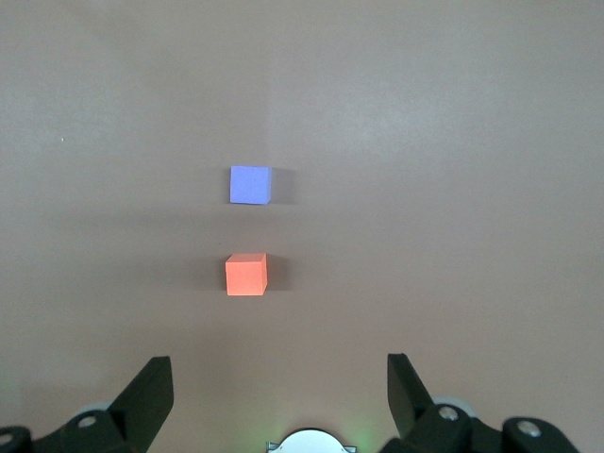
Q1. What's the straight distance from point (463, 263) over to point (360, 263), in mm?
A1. It's about 190 mm.

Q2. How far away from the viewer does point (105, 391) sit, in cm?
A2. 74.8 cm.

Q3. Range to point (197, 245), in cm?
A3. 68.0 cm or so.

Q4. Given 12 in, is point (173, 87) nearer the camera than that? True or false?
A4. False

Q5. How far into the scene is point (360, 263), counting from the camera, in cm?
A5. 67.5 cm or so.

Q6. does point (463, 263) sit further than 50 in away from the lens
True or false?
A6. False

